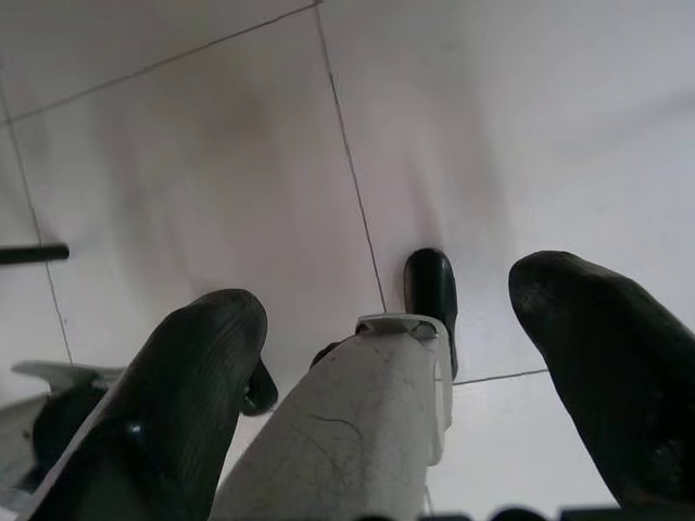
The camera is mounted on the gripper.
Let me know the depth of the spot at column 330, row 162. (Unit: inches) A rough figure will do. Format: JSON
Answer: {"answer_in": 25}
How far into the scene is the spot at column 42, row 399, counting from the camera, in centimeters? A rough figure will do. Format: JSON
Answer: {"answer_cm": 38}
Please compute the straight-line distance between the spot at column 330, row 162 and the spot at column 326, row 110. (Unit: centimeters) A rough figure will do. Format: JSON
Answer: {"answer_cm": 8}
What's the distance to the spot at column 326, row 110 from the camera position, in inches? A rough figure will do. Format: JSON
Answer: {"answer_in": 25}
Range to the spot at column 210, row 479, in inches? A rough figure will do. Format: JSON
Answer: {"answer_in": 3}
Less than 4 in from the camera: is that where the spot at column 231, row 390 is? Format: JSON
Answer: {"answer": true}
